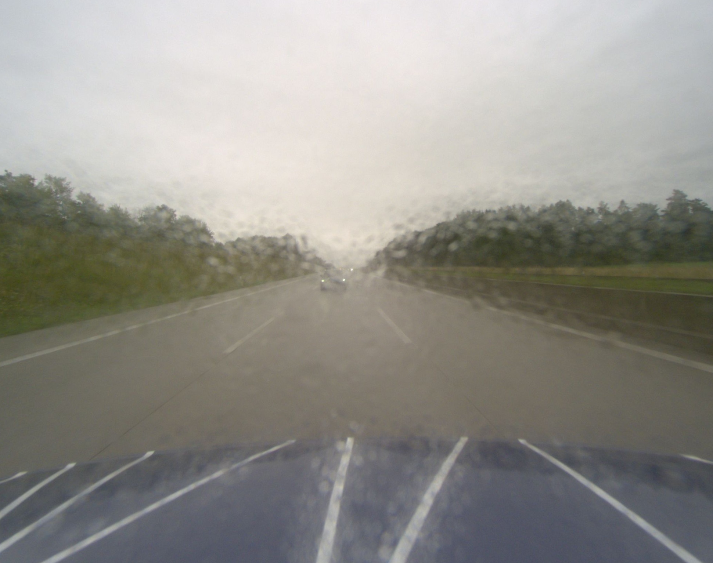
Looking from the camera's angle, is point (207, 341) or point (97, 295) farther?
point (97, 295)

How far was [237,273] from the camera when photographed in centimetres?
4256

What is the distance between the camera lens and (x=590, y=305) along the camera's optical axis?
7894 mm

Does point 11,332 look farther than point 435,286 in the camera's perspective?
No

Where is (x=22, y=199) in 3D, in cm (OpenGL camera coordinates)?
(-2543, 625, -2484)

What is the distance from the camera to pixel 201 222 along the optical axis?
56.4 metres

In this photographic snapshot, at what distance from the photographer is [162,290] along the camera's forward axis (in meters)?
22.6

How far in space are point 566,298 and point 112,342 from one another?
11528mm

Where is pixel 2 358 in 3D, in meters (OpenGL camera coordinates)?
(-7.48, -1.62, -7.00)

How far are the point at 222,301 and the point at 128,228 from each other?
1068 inches

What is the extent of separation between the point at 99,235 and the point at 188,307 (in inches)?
825

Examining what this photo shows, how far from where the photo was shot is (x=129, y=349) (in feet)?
24.4

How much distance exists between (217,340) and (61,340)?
4451 millimetres

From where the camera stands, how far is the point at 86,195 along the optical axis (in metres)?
32.7

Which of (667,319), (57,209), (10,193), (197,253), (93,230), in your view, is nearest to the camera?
(667,319)

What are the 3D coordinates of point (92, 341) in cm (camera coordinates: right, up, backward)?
(-670, -152, -840)

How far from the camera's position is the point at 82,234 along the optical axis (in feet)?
90.1

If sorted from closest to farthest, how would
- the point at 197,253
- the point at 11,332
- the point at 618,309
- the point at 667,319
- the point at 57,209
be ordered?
the point at 667,319 < the point at 618,309 < the point at 11,332 < the point at 57,209 < the point at 197,253

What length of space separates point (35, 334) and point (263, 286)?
71.3 feet

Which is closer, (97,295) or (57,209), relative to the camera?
(97,295)

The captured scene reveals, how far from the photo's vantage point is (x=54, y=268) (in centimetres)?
1815

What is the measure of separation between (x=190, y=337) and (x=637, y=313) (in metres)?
9.95

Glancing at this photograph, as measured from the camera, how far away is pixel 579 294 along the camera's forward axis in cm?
826
